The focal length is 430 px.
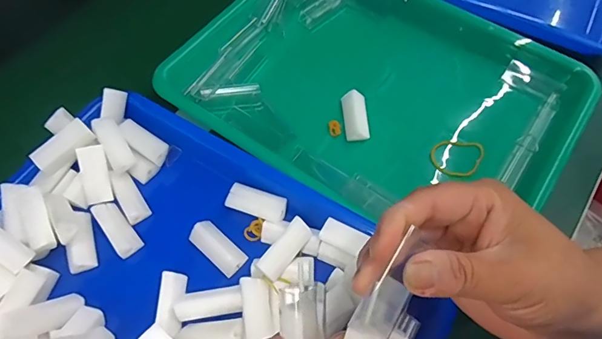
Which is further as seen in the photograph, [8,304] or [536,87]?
[536,87]

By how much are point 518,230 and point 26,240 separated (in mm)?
315

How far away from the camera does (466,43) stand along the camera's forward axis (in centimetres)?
42.6

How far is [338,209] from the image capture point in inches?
12.60

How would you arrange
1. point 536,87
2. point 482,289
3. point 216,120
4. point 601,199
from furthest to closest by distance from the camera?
1. point 601,199
2. point 536,87
3. point 216,120
4. point 482,289

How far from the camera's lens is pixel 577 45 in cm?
40.6

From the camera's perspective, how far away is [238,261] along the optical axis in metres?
0.319

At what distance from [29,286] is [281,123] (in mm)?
225

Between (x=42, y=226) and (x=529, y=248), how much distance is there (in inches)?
12.35

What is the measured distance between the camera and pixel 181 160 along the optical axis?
1.204ft

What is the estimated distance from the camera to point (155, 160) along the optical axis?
349 mm

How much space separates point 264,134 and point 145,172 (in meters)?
0.105

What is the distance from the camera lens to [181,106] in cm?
36.7

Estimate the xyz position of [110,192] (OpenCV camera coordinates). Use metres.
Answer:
(-0.151, 0.019, 0.339)

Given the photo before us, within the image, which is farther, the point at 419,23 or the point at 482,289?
the point at 419,23

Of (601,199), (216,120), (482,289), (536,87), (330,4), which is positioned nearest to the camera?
(482,289)

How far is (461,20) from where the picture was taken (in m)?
0.419

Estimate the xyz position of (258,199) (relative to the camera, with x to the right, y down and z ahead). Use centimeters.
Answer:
(-3.3, 2.3, 33.3)

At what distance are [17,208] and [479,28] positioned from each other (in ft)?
1.392

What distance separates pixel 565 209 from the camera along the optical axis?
395mm

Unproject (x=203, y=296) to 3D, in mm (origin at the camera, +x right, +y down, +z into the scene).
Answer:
(-68, 88, 297)

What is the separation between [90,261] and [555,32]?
45.5 cm
